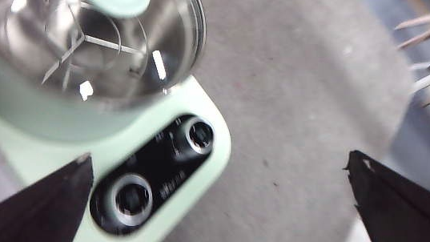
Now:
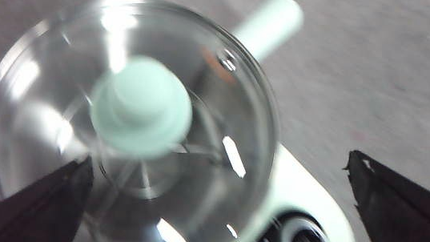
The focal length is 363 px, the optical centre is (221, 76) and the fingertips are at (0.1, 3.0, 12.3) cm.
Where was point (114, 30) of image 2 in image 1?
out of view
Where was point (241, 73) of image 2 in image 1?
out of view
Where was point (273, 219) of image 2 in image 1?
[175, 118]
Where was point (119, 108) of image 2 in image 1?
out of view
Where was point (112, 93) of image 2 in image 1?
out of view
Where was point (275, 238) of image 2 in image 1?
[175, 130]
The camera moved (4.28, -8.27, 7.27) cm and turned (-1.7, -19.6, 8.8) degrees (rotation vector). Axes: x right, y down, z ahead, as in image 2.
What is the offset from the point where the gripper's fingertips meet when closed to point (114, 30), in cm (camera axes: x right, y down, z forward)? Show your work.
In image 1: out of view, so can't triangulate
Depth ≈ 22.5 cm
Right of the camera = (x − centre x) × depth ÷ focal length = (114 − 221) × 22.5 ÷ 363 = -6.6 cm
Down from the camera = (y − centre y) × depth ÷ focal length = (30 − 76) × 22.5 ÷ 363 = -2.9 cm
From the fingertips = (right, down, depth) − fingertips = (-6.6, -2.9, 22.5) − (0.1, 3.0, 12.3) = (-6.7, -5.9, 10.2) cm
If I closed now, would that point be between the fingertips? no
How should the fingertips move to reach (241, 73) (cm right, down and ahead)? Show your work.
In image 1: out of view, so can't triangulate
Depth ≈ 22.1 cm
Right of the camera = (x − centre x) × depth ÷ focal length = (241 − 221) × 22.1 ÷ 363 = 1.2 cm
Down from the camera = (y − centre y) × depth ÷ focal length = (73 − 76) × 22.1 ÷ 363 = -0.2 cm
From the fingertips = (right, down, depth) − fingertips = (1.2, -0.2, 22.1) − (0.1, 3.0, 12.3) = (1.1, -3.2, 9.8) cm
If I closed now, would that point be between the fingertips? no
